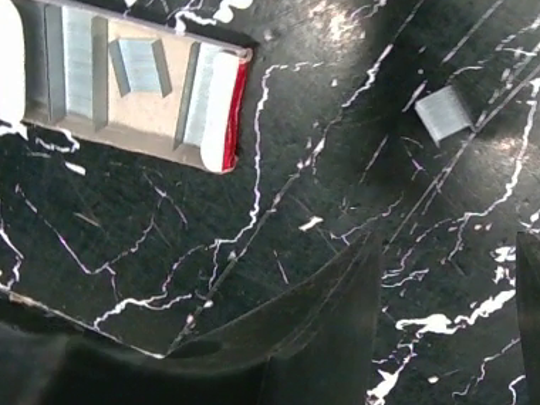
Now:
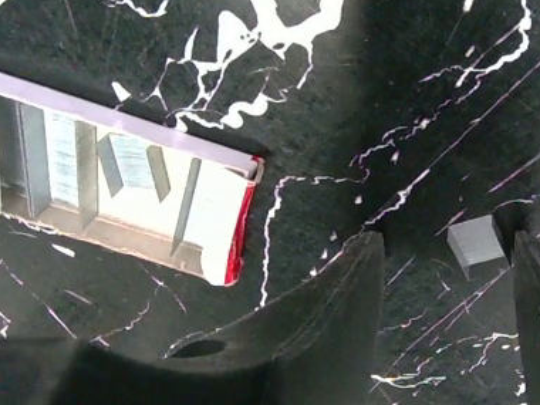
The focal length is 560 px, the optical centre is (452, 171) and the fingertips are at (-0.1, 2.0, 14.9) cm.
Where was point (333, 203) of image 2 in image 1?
[313, 89]
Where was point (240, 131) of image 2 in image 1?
[231, 25]
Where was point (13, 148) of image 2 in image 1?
[35, 62]
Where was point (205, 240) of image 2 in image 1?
[202, 140]
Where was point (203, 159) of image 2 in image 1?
[200, 51]
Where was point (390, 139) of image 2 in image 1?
[356, 19]
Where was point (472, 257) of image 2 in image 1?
[439, 131]
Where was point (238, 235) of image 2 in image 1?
[232, 129]
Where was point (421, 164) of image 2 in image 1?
[384, 40]
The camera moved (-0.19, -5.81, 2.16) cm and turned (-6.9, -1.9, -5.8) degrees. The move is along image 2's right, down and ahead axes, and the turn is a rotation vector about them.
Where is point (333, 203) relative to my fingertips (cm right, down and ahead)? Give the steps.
Match in image 1: (313, 89)
Lens distortion: small
With the camera's turn undone = (313, 89) rotated by (6.9, 1.9, 5.8) degrees = (342, 6)
Shift in y = 6 - 203 = -197 px
Pixels from centre = 6 - 171 = -165 px
Depth = (focal length * move down - pixels from centre * move ahead) / shift = (560 * (-5.81) - (-165) * 2.16) / (-197) = (-3253.6 - (-356.4)) / (-197) = -2897.2 / (-197) = 14.7 cm
Right of the camera = (x - centre x) * depth / focal length = (333 - 452) * 14.7 / 560 = -3.1 cm
Down from the camera = (y - centre y) * depth / focal length = (203 - 171) * 14.7 / 560 = 0.8 cm
Offset = (right, down, depth) - fingertips = (-3.1, 0.8, 14.7) - (-0.1, 2.0, 14.9) = (-3.0, -1.2, -0.2) cm
Between the fingers? maybe
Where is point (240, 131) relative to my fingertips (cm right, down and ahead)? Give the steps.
Match in image 1: (231, 25)
Lens distortion: small
With the camera's turn undone = (231, 25) rotated by (6.9, 1.9, 5.8) degrees = (263, -69)
Shift in y = -69 - 131 = -200 px
Pixels from centre = -69 - 171 = -240 px
Depth = (focal length * move down - pixels from centre * move ahead) / shift = (560 * (-5.81) - (-240) * 2.16) / (-200) = (-3253.6 - (-518.4)) / (-200) = -2735.2 / (-200) = 13.7 cm
Right of the camera = (x - centre x) * depth / focal length = (240 - 452) * 13.7 / 560 = -5.2 cm
Down from the camera = (y - centre y) * depth / focal length = (131 - 171) * 13.7 / 560 = -1.0 cm
Offset = (right, down, depth) - fingertips = (-5.2, -1.0, 13.7) - (-0.1, 2.0, 14.9) = (-5.1, -3.0, -1.2) cm
Between the fingers? no
